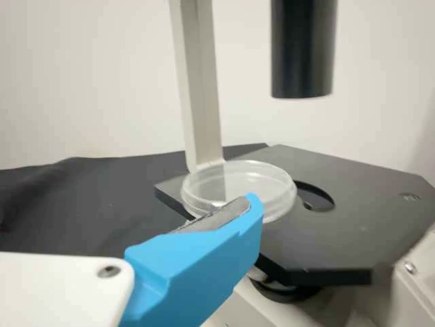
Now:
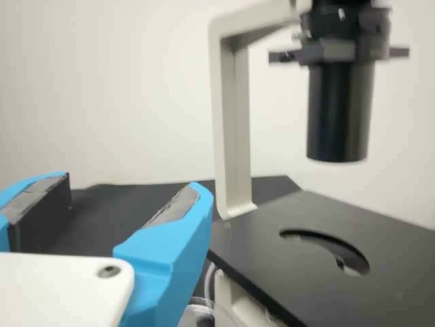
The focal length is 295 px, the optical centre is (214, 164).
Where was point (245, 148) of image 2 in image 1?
[213, 101]
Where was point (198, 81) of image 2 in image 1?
[168, 44]
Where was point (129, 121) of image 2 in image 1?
[97, 90]
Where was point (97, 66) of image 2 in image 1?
[58, 29]
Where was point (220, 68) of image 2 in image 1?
[181, 11]
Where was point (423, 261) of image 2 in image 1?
[388, 197]
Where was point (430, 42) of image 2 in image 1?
out of view
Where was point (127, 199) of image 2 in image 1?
[99, 170]
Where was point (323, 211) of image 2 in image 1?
[292, 160]
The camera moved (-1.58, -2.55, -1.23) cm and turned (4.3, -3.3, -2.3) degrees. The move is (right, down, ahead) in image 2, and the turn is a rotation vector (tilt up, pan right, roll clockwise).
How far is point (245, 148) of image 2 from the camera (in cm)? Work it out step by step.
In image 1: (213, 101)
Lens distortion: small
With the camera's turn undone = (213, 101) rotated by (-4.3, 3.3, 2.3) degrees = (232, 124)
Disparity in y = 124 - 148 = -24 px
Pixels from centre = 124 - 164 = -40 px
Depth = (focal length · move down - pixels from centre · move ahead) / disparity = (295 · (-2.55) - (-40) · (-1.23)) / (-24) = (-752.25 - 49.2) / (-24) = -801.45 / (-24) = 33.4 cm
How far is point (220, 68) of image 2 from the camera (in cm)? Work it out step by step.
In image 1: (181, 11)
Lens distortion: small
With the camera's turn undone = (181, 11) rotated by (-4.3, 3.3, 2.3) degrees = (204, 38)
Disparity in y = 38 - 68 = -30 px
Pixels from centre = 38 - 164 = -126 px
Depth = (focal length · move down - pixels from centre · move ahead) / disparity = (295 · (-2.55) - (-126) · (-1.23)) / (-30) = (-752.25 - 154.98) / (-30) = -907.23 / (-30) = 30.2 cm
